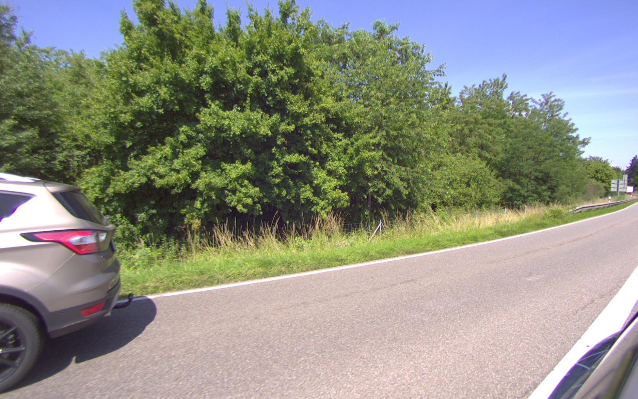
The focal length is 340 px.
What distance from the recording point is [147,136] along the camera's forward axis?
10762 mm

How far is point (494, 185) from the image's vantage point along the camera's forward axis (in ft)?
111

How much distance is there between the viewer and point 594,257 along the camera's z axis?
320 inches

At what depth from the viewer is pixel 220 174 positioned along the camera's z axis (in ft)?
32.8

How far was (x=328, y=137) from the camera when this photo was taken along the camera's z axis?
43.2ft

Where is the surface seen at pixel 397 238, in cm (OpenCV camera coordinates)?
(270, 128, 1172)

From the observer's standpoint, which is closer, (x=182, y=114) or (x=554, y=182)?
(x=182, y=114)

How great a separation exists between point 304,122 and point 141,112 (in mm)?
4883

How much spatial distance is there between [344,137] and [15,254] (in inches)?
493

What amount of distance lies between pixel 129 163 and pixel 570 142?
45.9m

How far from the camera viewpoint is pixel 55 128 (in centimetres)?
1158

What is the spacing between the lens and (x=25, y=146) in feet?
31.6

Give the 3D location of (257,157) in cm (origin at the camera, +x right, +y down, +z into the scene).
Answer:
(-193, -127, 1046)

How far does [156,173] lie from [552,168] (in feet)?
131

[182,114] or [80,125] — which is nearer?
[80,125]

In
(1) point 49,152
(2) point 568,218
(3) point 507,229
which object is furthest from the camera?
(2) point 568,218

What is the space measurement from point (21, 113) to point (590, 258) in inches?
607

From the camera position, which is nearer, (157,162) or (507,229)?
(157,162)

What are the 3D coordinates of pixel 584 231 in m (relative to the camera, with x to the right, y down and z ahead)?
(10.53, 1.22, 13.61)

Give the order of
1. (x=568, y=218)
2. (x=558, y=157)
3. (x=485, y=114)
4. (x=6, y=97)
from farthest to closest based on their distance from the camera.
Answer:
(x=485, y=114), (x=558, y=157), (x=568, y=218), (x=6, y=97)

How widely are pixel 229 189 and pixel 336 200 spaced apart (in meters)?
3.86

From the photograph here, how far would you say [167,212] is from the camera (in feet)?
40.0

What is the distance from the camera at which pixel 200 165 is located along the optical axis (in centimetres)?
923
